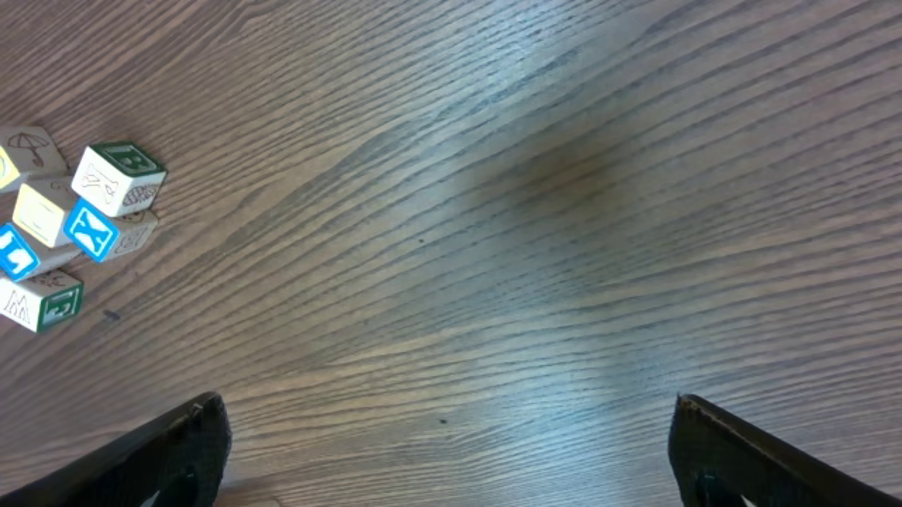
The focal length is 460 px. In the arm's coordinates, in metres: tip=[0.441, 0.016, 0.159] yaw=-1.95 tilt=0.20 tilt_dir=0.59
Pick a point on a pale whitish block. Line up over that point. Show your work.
Pale whitish block: pixel (45, 203)
Going straight down, the gripper lands at: (499, 223)
Offset right in the picture ≈ -0.265 m
Offset up in the picture ≈ 0.006 m
Picture right, in the arm's axes = (cos(yaw), sin(yaw)) = (cos(-1.95), sin(-1.95)) = (-0.370, -0.929)
Picture up, in the arm's axes = (-sin(yaw), cos(yaw)) = (0.929, -0.370)
Move = offset right × picture right + offset up × picture up = -0.265 × (-0.370, -0.929) + 0.006 × (0.929, -0.370) = (0.104, 0.244) m
Goal = tip + move = (0.441, 0.016) + (0.104, 0.244) = (0.545, 0.260) m
Length of the move = √(0.104² + 0.244²) = 0.265 m
Lined up already (within 0.02 m)? 0.265 ≥ 0.02, so no
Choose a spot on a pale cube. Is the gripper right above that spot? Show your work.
Pale cube: pixel (120, 175)
Going straight down, the gripper lands at: (499, 223)
Offset right in the picture ≈ -0.209 m
Offset up in the picture ≈ 0.024 m
Picture right, in the arm's axes = (cos(yaw), sin(yaw)) = (cos(-1.95), sin(-1.95)) = (-0.370, -0.929)
Picture up, in the arm's axes = (-sin(yaw), cos(yaw)) = (0.929, -0.370)
Move = offset right × picture right + offset up × picture up = -0.209 × (-0.370, -0.929) + 0.024 × (0.929, -0.370) = (0.100, 0.185) m
Goal = tip + move = (0.441, 0.016) + (0.100, 0.185) = (0.541, 0.201) m
Length of the move = √(0.100² + 0.185²) = 0.210 m
Lined up (within 0.02 m)? 0.210 ≥ 0.02, so no
